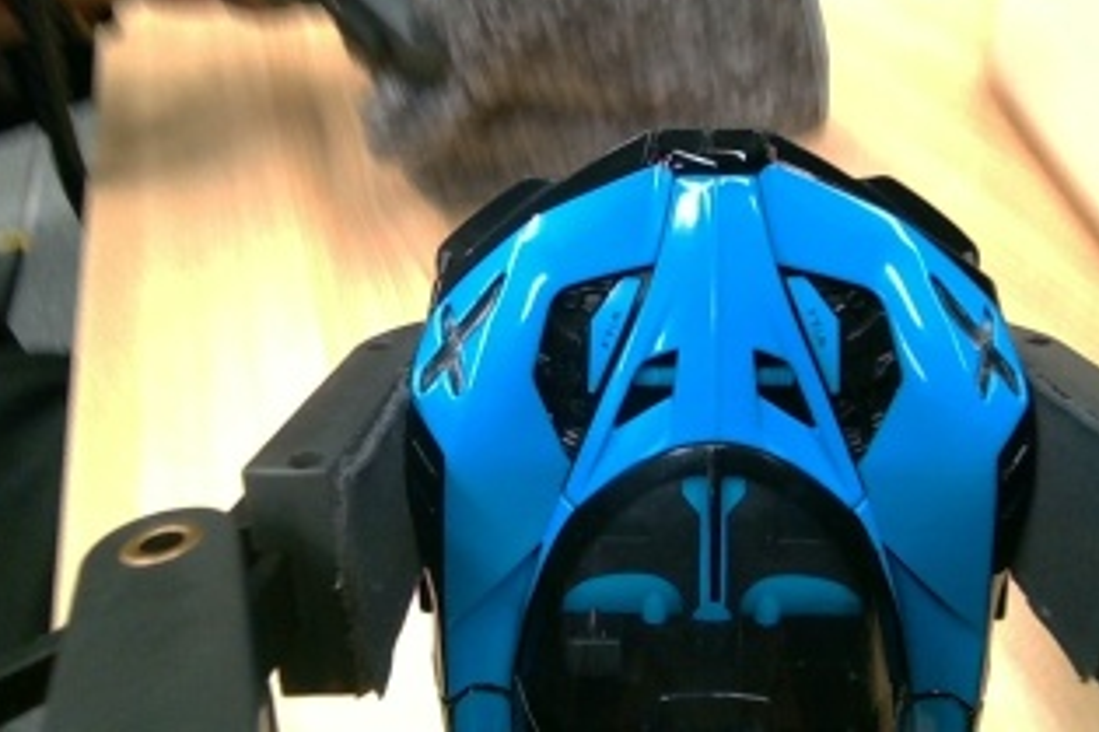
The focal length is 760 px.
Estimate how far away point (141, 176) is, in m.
0.325
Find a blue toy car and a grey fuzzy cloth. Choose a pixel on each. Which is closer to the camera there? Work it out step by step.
Blue toy car: at (722, 429), depth ≈ 7.1 cm
Grey fuzzy cloth: at (617, 5), depth ≈ 21.5 cm
Compare the depths: 7.1 < 21.5
Closer to the camera: blue toy car
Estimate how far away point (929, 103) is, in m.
0.296
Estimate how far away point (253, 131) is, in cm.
33.7
